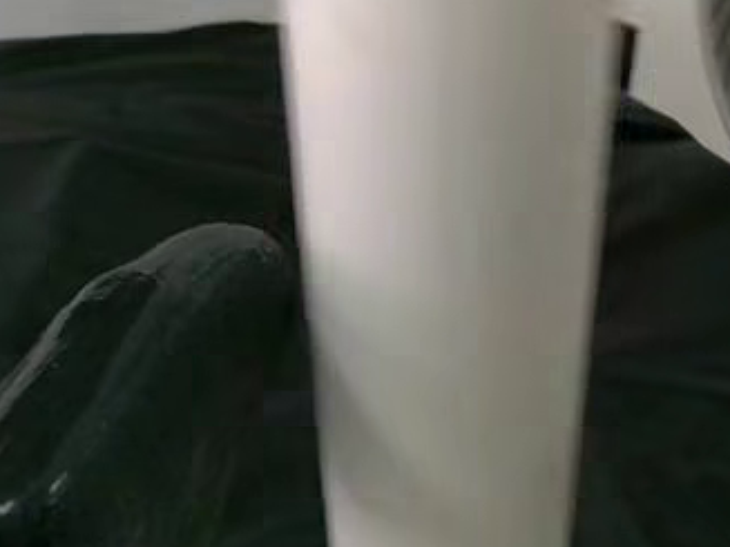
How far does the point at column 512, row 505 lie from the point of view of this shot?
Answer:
Looks like 10.2 cm.
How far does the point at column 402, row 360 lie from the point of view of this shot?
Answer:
Looks like 9.1 cm.
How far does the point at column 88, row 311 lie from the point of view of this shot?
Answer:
Looks like 7.7 cm.
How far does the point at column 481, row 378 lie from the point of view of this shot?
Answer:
Looks like 9.2 cm.
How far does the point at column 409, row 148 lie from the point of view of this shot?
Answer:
Looks like 8.1 cm.
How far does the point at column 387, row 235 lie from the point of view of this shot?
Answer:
Looks like 8.6 cm.
